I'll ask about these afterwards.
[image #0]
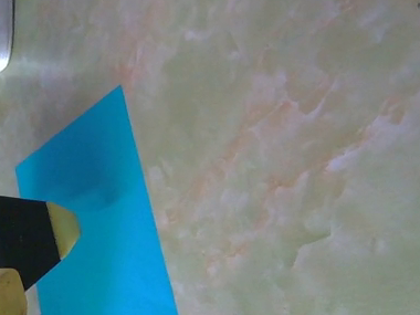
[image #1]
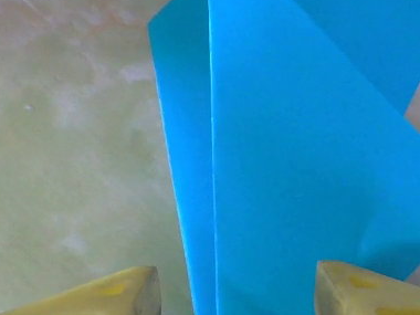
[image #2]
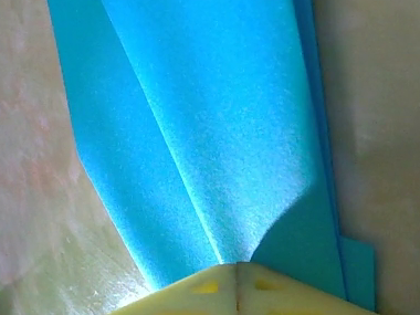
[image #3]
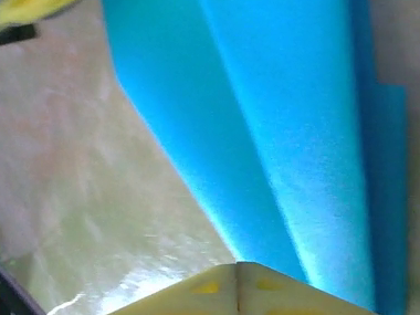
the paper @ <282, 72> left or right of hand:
right
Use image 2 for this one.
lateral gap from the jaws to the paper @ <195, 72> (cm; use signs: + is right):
-1
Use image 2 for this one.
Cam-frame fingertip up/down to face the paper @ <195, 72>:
up
